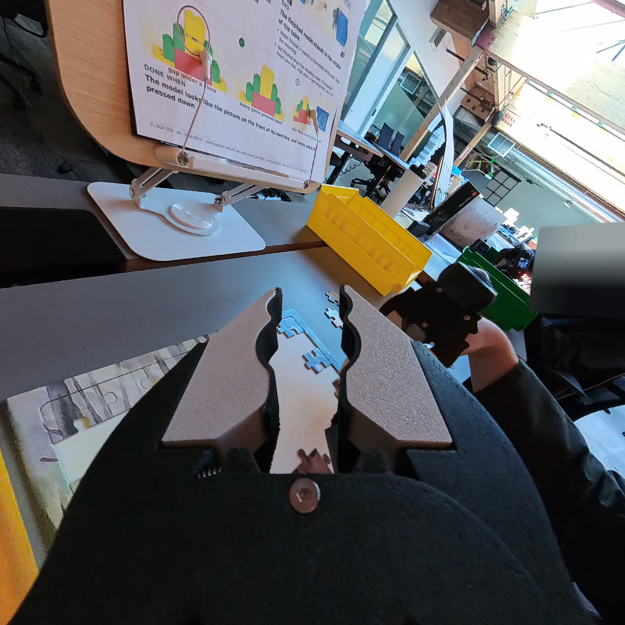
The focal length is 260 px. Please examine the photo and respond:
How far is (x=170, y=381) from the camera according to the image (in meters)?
0.08

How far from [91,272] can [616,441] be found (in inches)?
176.40

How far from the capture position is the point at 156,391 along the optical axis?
76mm

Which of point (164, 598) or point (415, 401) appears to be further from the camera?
point (415, 401)

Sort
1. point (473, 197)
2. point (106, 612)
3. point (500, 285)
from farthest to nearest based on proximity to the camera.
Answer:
1. point (473, 197)
2. point (500, 285)
3. point (106, 612)

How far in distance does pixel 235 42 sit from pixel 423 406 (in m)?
0.35

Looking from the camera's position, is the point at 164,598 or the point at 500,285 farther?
the point at 500,285

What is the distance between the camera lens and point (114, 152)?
22.1 centimetres

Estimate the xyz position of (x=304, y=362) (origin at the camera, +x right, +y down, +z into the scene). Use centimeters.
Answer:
(-1.1, 6.6, 34.3)

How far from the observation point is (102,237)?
1.028 ft

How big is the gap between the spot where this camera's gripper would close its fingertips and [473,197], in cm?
131.8

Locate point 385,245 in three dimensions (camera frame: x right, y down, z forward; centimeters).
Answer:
(15.4, -14.2, 55.5)

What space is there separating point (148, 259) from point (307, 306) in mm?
229

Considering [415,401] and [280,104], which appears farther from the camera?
[280,104]

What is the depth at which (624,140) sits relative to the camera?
439.9cm

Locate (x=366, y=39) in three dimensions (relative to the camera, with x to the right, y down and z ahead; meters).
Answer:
(0.981, -4.963, 4.773)

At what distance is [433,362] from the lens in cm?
8.5

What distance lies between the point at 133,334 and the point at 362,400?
0.26 metres

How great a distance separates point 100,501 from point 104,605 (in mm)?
19

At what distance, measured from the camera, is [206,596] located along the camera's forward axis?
0.04 metres

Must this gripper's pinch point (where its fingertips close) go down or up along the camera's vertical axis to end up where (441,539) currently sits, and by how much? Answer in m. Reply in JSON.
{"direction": "down", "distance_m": 0.053}

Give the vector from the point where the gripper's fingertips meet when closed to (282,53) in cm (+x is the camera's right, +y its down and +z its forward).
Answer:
(-3.2, -27.2, 13.7)

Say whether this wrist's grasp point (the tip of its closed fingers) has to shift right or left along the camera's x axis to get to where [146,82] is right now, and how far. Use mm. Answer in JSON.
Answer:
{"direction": "left", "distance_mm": 133}

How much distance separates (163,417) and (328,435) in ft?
0.81

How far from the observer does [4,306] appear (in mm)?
216

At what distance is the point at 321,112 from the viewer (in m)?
0.37

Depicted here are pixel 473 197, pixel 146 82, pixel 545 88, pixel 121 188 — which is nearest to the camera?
pixel 146 82
